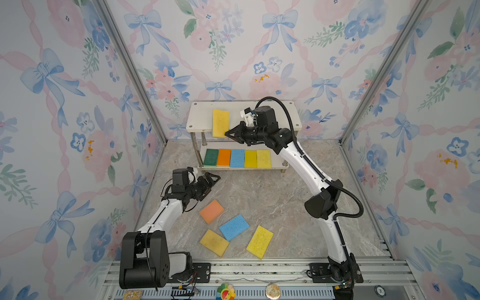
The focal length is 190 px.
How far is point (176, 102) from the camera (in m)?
1.05
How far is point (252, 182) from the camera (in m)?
1.03
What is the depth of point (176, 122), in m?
1.16
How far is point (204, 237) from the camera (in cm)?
82.7
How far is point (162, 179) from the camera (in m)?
1.04
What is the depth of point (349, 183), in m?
1.03
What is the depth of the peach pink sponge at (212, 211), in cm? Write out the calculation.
True size ≈ 10.3 cm
Edges: (204, 219), (220, 203)
Apparent size = √((220 − 204)² + (219 − 203)²) = 23 px
Distance = focal length × true size / apparent size = 190 × 10.3 / 23 = 85.1 cm
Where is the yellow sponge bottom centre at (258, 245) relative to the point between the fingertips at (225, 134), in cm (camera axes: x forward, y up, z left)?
3.2, -48.0, -14.1
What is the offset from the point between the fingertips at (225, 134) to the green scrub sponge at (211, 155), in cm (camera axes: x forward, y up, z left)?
25.9, -8.4, 10.2
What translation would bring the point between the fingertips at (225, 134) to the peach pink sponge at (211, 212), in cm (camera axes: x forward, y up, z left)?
12.7, -36.3, 8.2
